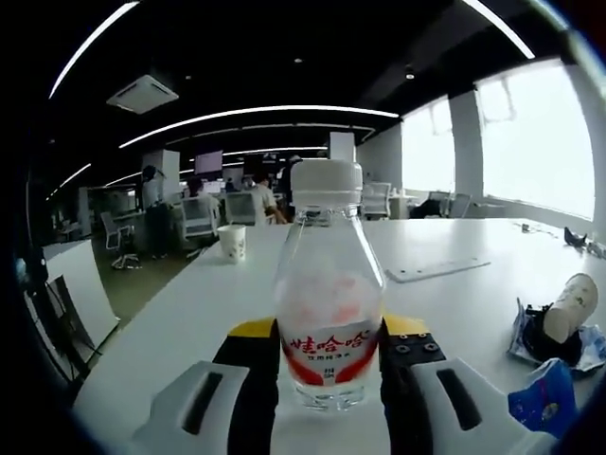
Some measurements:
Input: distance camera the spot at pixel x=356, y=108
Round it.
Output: 140 inches
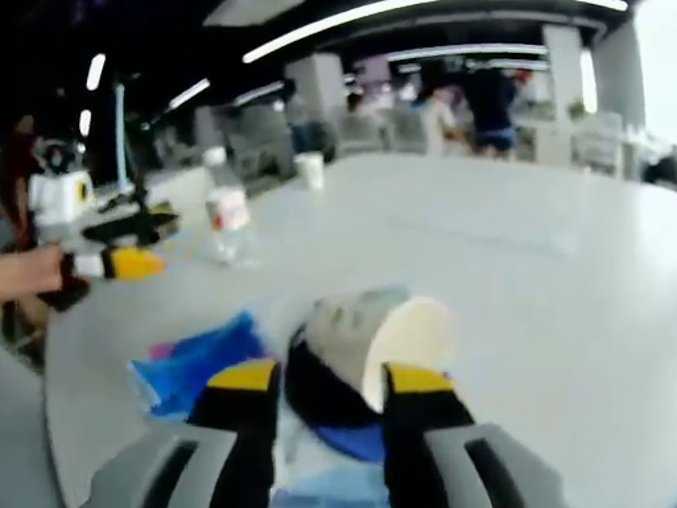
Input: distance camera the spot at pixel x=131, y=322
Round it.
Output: 12 inches
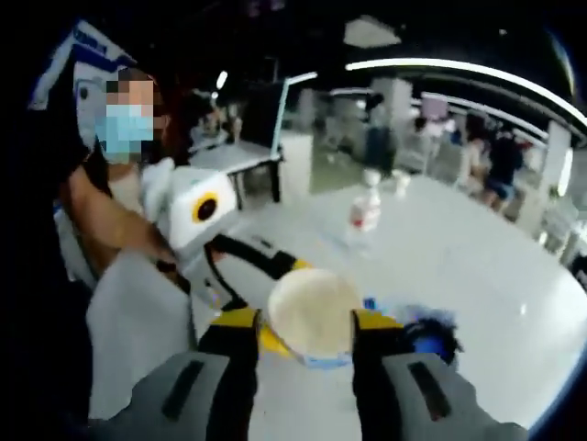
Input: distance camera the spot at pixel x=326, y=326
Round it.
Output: 5 inches
